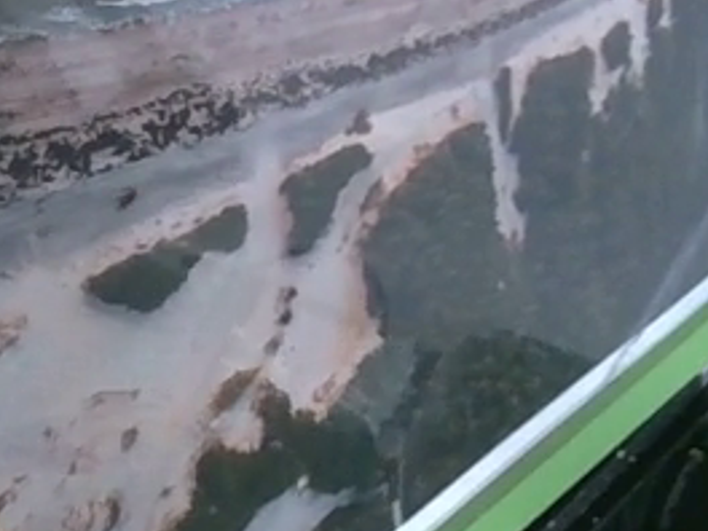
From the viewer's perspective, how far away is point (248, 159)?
0.266 meters

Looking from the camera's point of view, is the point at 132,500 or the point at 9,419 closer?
the point at 9,419

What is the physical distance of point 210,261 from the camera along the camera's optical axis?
26.5cm

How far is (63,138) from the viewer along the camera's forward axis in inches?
8.86

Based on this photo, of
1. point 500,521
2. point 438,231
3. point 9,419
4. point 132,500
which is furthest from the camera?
point 500,521

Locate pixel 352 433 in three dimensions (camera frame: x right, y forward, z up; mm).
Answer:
(-1, 324, -47)

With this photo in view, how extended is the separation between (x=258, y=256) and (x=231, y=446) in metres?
0.049

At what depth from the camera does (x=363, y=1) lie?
28.1 centimetres

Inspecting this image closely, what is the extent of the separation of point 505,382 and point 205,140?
160 millimetres

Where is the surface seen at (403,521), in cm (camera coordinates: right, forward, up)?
(1.4, 35.4, -7.8)

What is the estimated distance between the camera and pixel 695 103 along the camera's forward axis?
1.376 ft

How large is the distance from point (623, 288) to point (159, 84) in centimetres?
22.6

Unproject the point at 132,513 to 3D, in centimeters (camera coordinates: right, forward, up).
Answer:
(-5.3, 26.6, -5.9)

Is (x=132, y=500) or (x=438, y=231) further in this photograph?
(x=438, y=231)

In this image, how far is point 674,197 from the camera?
1.403 feet

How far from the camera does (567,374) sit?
0.406 metres

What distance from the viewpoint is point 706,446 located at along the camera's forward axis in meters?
0.514

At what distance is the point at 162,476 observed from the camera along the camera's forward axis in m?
0.270

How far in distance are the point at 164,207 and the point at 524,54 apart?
13.0 cm

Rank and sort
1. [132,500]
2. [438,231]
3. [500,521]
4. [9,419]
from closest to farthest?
[9,419]
[132,500]
[438,231]
[500,521]

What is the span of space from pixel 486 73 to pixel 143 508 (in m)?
0.148

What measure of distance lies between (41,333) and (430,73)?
0.127 m
